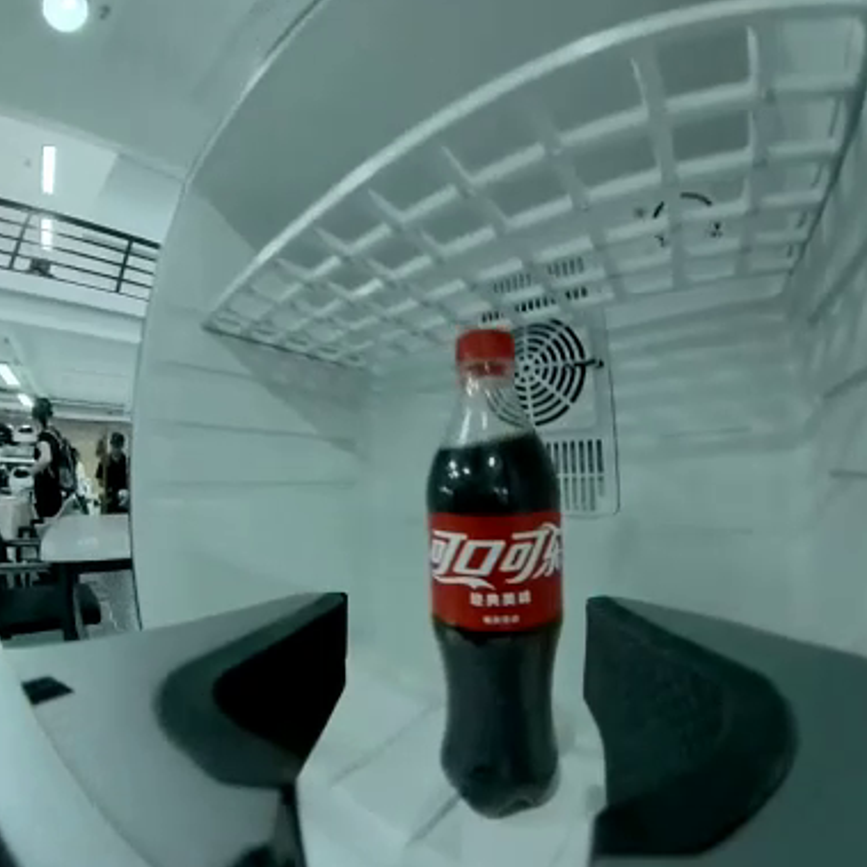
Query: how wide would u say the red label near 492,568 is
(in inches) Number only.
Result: 2.2
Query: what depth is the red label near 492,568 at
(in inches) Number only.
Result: 5.1
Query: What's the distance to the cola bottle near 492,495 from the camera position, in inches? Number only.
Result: 5.3
